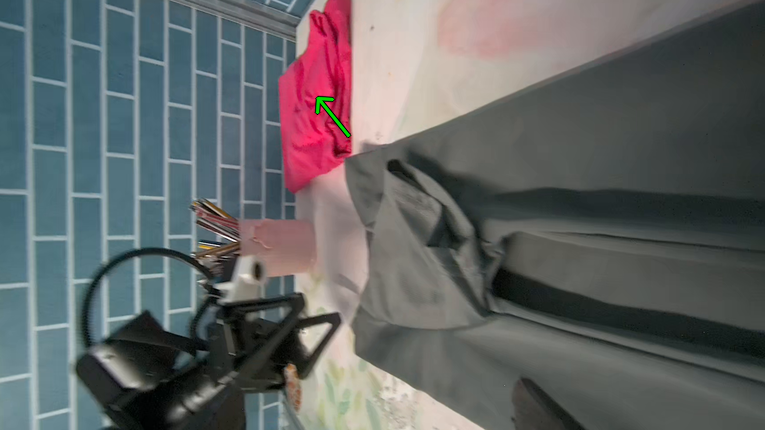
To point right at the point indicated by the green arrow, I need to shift 7.3 cm left and 4.5 cm up.
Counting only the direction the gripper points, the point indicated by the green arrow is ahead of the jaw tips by 39.1 cm.
